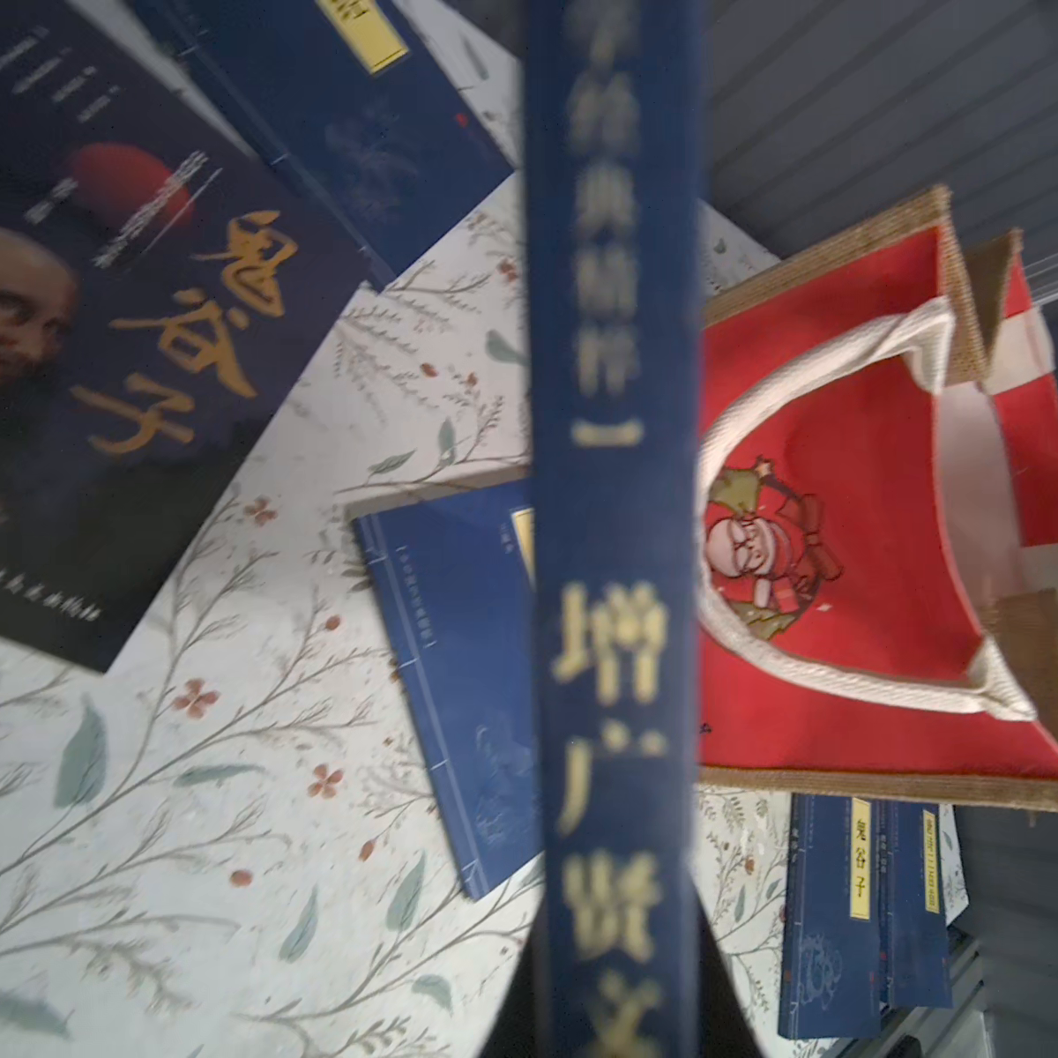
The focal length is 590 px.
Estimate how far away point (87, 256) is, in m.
0.22
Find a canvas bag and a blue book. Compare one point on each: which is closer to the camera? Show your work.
Canvas bag: pixel (964, 681), depth ≈ 23.8 cm
Blue book: pixel (447, 548), depth ≈ 31.1 cm
Comparison: 23.8 < 31.1
Closer to the camera: canvas bag
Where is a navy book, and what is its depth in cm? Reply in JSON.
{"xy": [59, 295], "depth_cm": 21.6}
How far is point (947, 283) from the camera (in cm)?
24.7
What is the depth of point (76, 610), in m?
0.20
